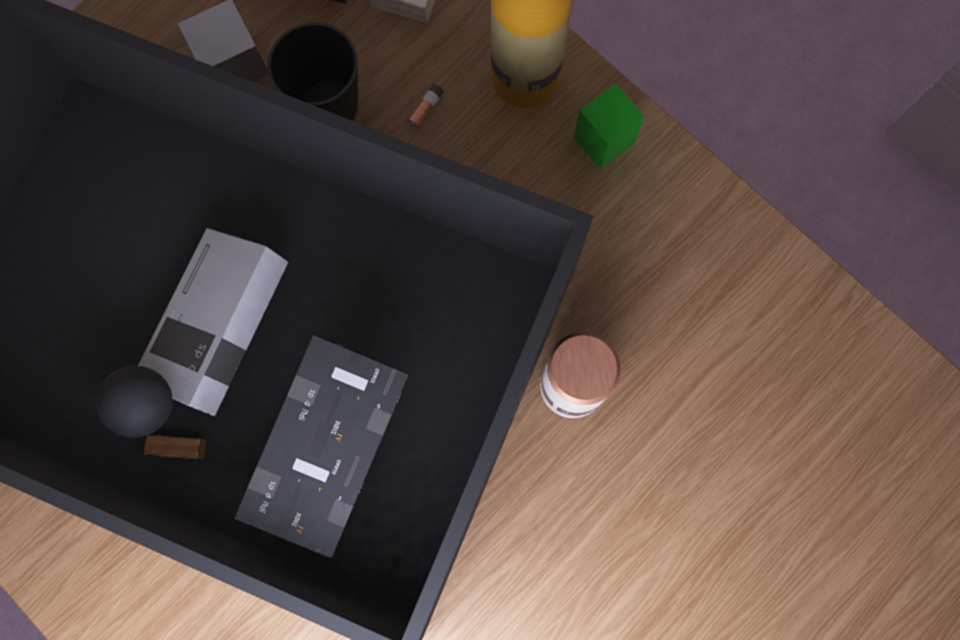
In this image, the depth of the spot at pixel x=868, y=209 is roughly 180.3 centimeters.
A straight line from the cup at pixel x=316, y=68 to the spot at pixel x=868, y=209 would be 124.7 centimeters long.
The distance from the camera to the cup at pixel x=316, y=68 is 98.2 centimeters.
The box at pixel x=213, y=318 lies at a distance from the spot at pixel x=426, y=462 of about 25.2 centimeters.
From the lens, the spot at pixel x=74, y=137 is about 99.6 centimeters away.
